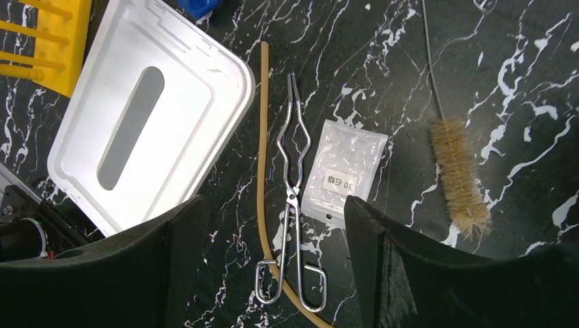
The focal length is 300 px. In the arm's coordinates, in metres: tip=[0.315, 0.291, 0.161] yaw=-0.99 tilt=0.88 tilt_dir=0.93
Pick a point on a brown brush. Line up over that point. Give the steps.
Brown brush: at (469, 212)
Spot straight below the gripper: (335, 176)
Gap right in the picture ~ 0.108 m
Gap up in the picture ~ -0.023 m
Picture right, in the arm's axes = (cos(yaw), sin(yaw)) = (cos(-0.99), sin(-0.99)) = (0.549, -0.836)
Picture up, in the arm's axes = (-sin(yaw), cos(yaw)) = (0.836, 0.549)
Move = gap right * picture right + gap up * picture up = 0.108 * (0.549, -0.836) + (-0.023) * (0.836, 0.549) = (0.040, -0.103) m
New position = tip + move = (0.315, 0.291) + (0.040, -0.103) = (0.355, 0.188) m
Distance to move = sqrt(0.040**2 + (-0.103)**2) = 0.110 m
Lined up before the move (within 0.02 m)? 0.110 >= 0.02, so no
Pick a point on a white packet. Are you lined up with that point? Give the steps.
White packet: at (350, 147)
Spot straight below the gripper: (335, 176)
Gap right in the picture ~ 0.013 m
Gap up in the picture ~ 0.027 m
Picture right, in the arm's axes = (cos(yaw), sin(yaw)) = (cos(-0.99), sin(-0.99)) = (0.549, -0.836)
Picture up, in the arm's axes = (-sin(yaw), cos(yaw)) = (0.836, 0.549)
Move = gap right * picture right + gap up * picture up = 0.013 * (0.549, -0.836) + 0.027 * (0.836, 0.549) = (0.030, 0.004) m
New position = tip + move = (0.315, 0.291) + (0.030, 0.004) = (0.345, 0.295) m
Distance to move = sqrt(0.030**2 + 0.004**2) = 0.030 m
Lined up (within 0.02 m)? 0.030 >= 0.02, so no
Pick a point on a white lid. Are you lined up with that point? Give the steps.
White lid: at (156, 61)
Spot straight below the gripper: (335, 176)
Gap right in the picture ~ -0.199 m
Gap up in the picture ~ 0.123 m
Picture right, in the arm's axes = (cos(yaw), sin(yaw)) = (cos(-0.99), sin(-0.99)) = (0.549, -0.836)
Picture up, in the arm's axes = (-sin(yaw), cos(yaw)) = (0.836, 0.549)
Move = gap right * picture right + gap up * picture up = -0.199 * (0.549, -0.836) + 0.123 * (0.836, 0.549) = (-0.006, 0.234) m
New position = tip + move = (0.315, 0.291) + (-0.006, 0.234) = (0.309, 0.525) m
Distance to move = sqrt((-0.006)**2 + 0.234**2) = 0.234 m
Lined up (within 0.02 m)? 0.234 >= 0.02, so no
